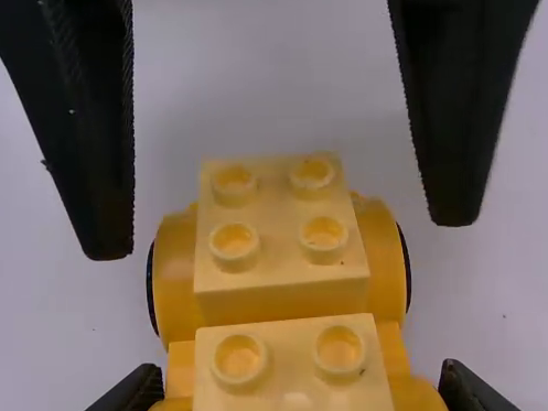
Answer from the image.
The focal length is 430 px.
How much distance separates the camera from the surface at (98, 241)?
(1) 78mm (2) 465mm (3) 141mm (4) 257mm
1
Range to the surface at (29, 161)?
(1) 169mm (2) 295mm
1
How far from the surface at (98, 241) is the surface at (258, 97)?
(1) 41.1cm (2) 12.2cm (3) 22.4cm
2
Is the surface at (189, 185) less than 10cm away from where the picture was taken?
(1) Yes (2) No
2
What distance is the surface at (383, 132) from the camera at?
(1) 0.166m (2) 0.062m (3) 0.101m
1
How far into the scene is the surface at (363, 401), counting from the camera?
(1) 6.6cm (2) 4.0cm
1
